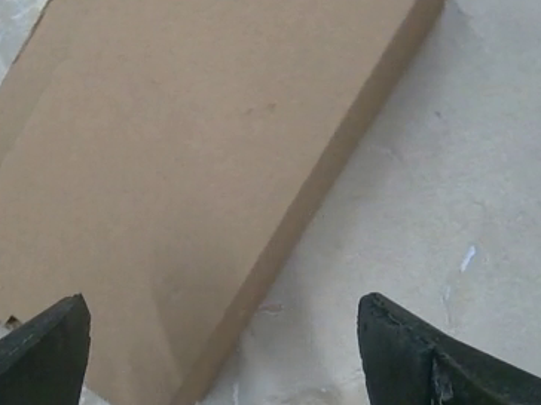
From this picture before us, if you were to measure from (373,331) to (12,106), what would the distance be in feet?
0.633

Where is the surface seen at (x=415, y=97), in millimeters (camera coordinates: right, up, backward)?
(53, 38, -223)

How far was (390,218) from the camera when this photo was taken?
21.9 centimetres

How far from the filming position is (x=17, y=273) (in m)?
0.184

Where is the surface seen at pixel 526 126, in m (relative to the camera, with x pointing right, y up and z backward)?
(0.090, 0.026, -0.215)

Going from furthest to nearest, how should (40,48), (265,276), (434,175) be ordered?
(40,48), (434,175), (265,276)

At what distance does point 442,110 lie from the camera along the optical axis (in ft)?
0.724

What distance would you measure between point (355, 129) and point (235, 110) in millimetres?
46

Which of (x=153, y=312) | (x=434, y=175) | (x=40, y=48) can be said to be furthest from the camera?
(x=40, y=48)

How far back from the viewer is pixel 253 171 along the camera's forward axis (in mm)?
176

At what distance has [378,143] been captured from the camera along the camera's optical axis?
0.732 ft

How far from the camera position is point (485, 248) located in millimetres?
212

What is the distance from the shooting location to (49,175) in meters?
0.187

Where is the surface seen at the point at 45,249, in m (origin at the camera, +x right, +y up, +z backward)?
(-0.073, -0.015, -0.184)

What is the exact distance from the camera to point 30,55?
0.253 metres

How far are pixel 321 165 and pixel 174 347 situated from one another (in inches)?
2.80

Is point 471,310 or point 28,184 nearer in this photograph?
point 28,184

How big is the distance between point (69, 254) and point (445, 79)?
147 millimetres

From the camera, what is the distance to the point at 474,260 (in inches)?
8.34

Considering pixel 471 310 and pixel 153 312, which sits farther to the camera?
pixel 471 310

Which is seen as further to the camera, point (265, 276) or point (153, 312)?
point (265, 276)

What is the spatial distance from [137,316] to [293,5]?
0.105 meters

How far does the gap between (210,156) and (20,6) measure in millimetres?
142
